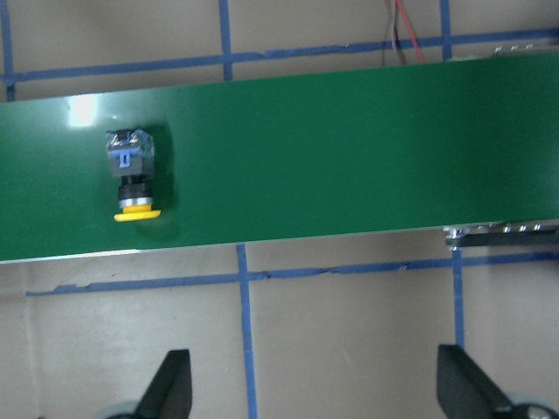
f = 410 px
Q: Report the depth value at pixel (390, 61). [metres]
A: approximately 0.433m
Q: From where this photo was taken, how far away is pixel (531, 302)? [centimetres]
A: approximately 45.0cm
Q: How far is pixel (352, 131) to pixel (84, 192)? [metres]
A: approximately 0.257m
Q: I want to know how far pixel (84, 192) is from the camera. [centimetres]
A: approximately 38.3cm
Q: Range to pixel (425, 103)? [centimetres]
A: approximately 36.7cm
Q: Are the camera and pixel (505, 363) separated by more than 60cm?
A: no
